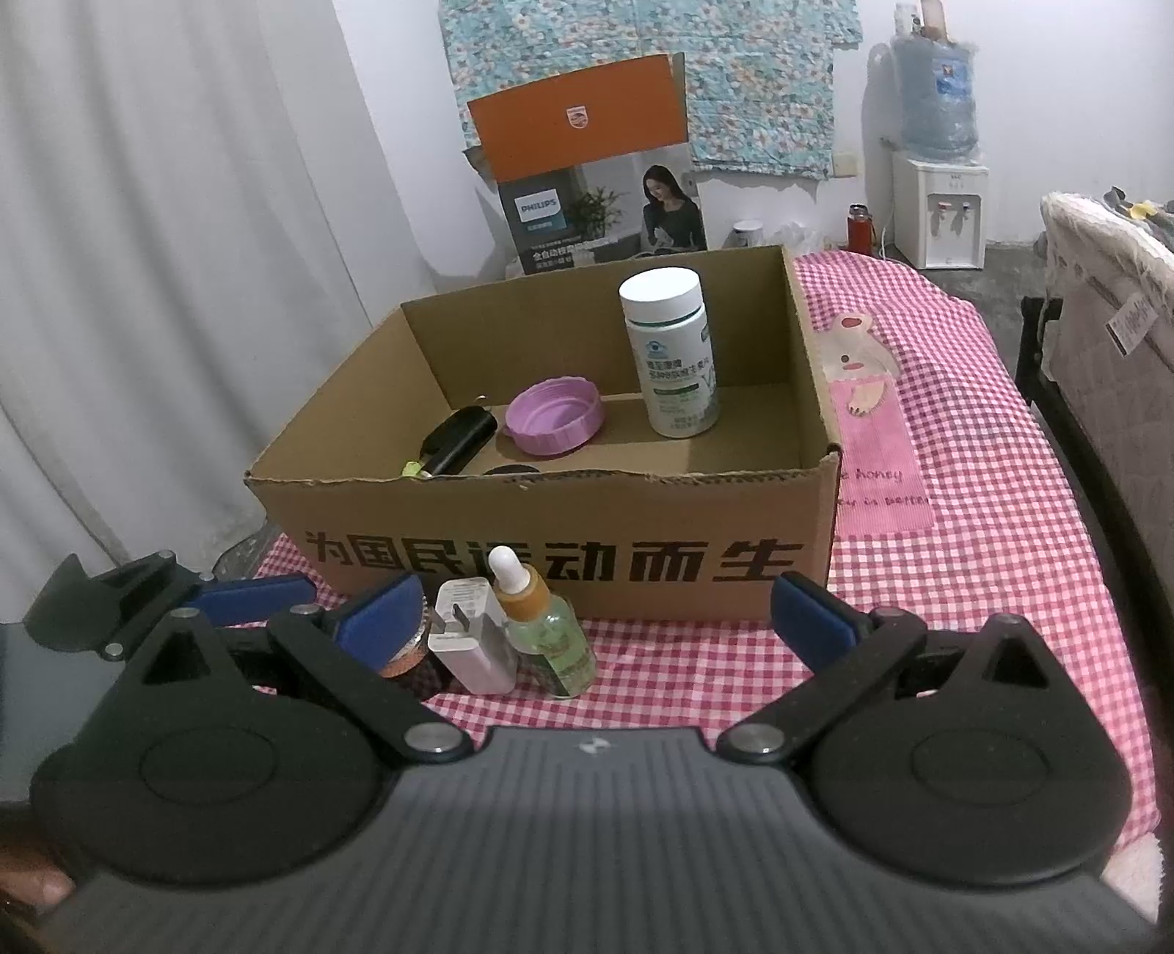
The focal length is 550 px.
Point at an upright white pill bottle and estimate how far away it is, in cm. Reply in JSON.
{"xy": [668, 353], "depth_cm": 34.0}
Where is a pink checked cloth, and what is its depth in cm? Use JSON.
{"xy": [953, 382], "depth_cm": 34.2}
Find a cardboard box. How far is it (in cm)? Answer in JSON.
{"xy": [558, 514], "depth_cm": 22.7}
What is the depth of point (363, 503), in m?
0.253
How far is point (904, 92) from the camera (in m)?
1.213
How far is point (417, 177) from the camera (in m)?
1.403
